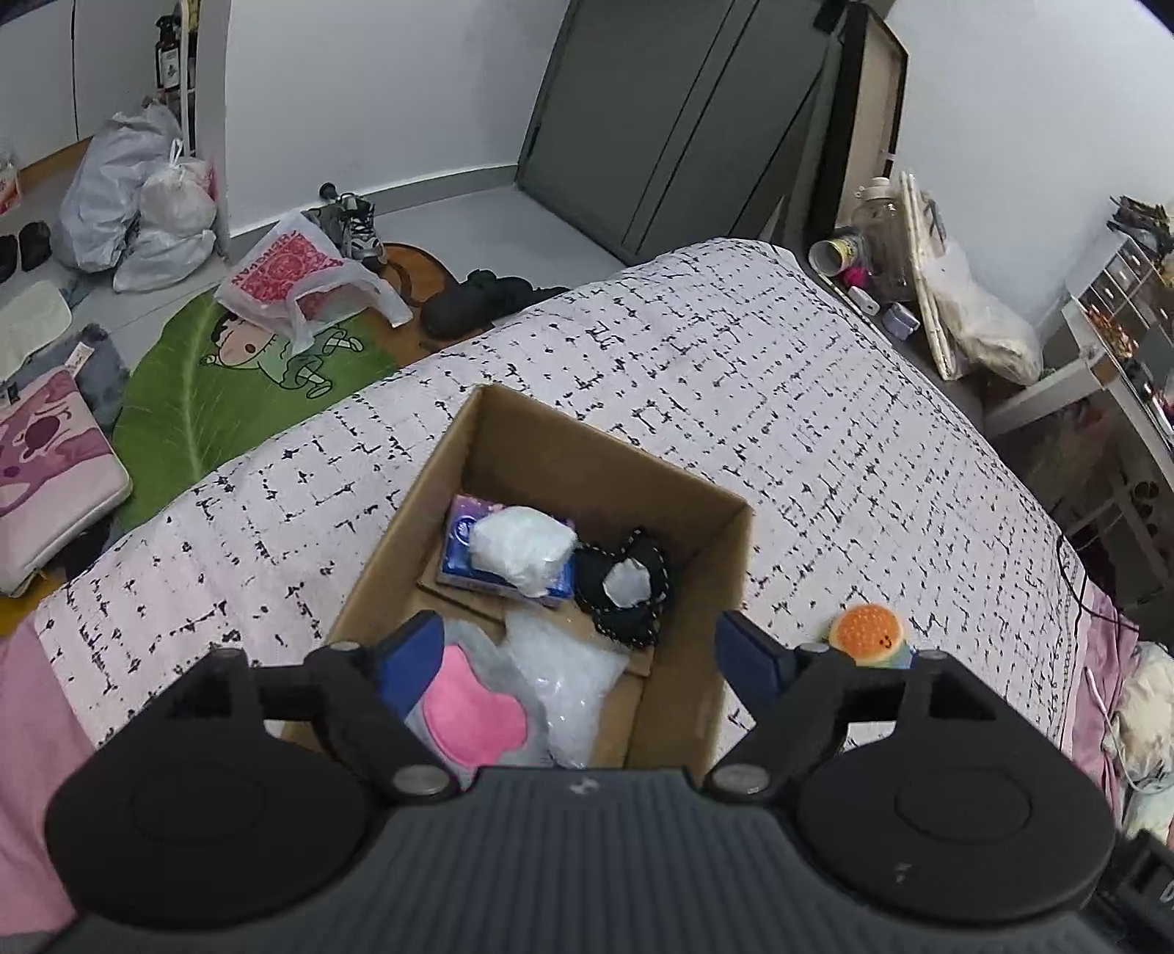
From the camera's view, which side of the blue packet at (458, 539) should you push, left or right, to slide it away from the dark wardrobe at (660, 132)? Answer: Right.
To make the blue packet at (458, 539) bump the dark wardrobe at (660, 132) by a sideways shove, should the shove go rightward or leftward, as the camera sees it? Answer: Rightward.
If paint floods the photo upward from the bottom, does the blue packet at (458, 539) stay clear of it longer than the dark wardrobe at (660, 132)? Answer: No.
Would the dark wardrobe at (660, 132) need a longer hook than the blue packet at (458, 539) to pull it in to the camera? Answer: Yes.
